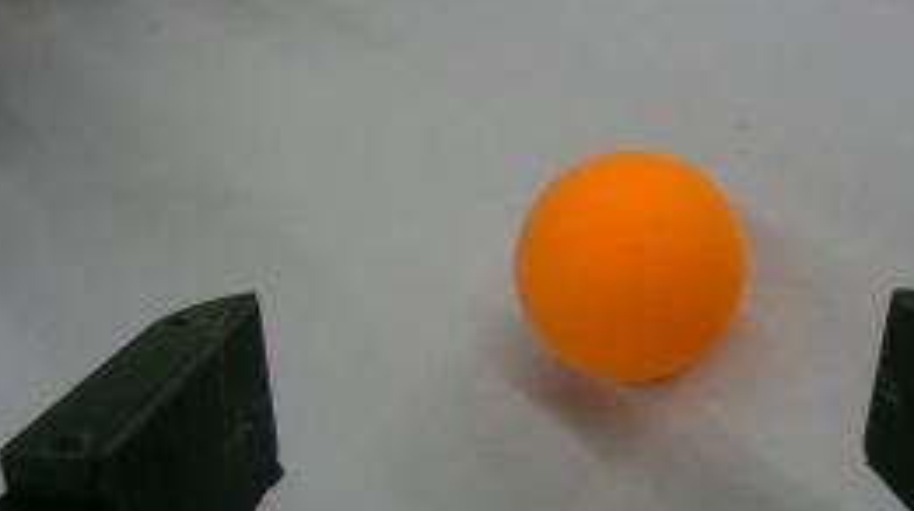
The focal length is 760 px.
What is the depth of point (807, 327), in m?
0.141
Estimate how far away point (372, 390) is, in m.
0.158
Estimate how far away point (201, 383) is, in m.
0.079
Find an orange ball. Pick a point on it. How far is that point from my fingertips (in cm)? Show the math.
Where the fingertips would meet: pixel (576, 408), depth ≈ 11.2 cm
Orange ball: pixel (628, 260), depth ≈ 12.1 cm
Forward = object depth - fingertip depth = 12.1 - 11.2 = 0.9 cm
Right of the fingertips ≈ 0.9 cm
Down from the fingertips ≈ -2.3 cm
Total distance = sqrt(forward^2 + right^2 + down^2) = sqrt(0.9^2 + 0.9^2 + (-2.3)^2) = 2.6 cm
